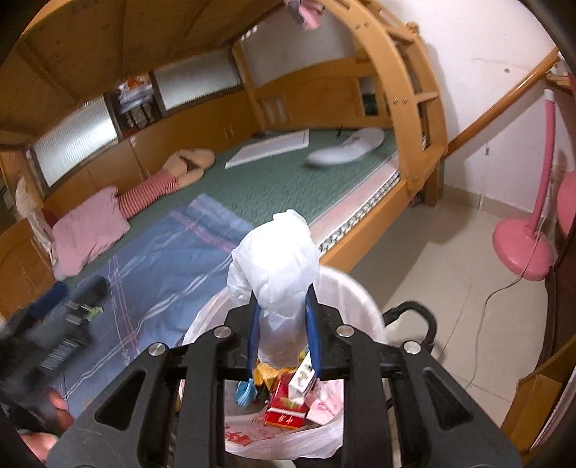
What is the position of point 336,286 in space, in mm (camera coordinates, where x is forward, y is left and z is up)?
(293, -68, -73)

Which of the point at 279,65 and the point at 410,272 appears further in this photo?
the point at 279,65

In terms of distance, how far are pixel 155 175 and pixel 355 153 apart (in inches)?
45.72

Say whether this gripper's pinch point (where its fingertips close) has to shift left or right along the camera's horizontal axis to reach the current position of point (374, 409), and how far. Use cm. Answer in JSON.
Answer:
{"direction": "right", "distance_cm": 2.3}

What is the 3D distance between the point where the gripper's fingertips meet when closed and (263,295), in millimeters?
26

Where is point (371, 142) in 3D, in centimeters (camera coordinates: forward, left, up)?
(79.5, -34.5, 36.7)

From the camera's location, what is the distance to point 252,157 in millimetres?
1221

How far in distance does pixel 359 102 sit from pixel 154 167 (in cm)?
144.6

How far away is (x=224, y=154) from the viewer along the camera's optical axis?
156.4 centimetres

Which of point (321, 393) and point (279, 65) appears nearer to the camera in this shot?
point (321, 393)

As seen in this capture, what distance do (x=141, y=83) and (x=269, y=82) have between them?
112.5 centimetres

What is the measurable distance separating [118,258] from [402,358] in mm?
964

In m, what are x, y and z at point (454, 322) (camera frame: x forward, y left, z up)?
(0.510, -0.533, -0.284)

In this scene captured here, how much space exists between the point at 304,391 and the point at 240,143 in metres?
1.799

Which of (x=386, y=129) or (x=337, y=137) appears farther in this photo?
(x=337, y=137)

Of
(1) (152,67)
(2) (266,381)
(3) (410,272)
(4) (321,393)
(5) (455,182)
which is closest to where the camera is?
(4) (321,393)

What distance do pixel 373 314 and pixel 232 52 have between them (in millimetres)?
2119

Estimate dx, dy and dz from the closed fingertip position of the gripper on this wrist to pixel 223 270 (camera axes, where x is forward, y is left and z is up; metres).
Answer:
(0.342, 0.140, -0.046)

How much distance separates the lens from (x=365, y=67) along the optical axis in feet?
2.703

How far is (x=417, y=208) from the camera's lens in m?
1.013

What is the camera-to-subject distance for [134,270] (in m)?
0.586

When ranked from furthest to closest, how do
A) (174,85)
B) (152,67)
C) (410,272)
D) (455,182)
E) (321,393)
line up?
1. (174,85)
2. (152,67)
3. (455,182)
4. (410,272)
5. (321,393)

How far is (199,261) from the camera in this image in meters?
0.519

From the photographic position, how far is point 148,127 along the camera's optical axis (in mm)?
1265

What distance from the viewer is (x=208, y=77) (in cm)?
142.6

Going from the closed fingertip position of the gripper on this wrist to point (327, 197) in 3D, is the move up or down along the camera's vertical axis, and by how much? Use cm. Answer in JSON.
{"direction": "up", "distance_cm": 13.7}

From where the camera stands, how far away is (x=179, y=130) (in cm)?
142.4
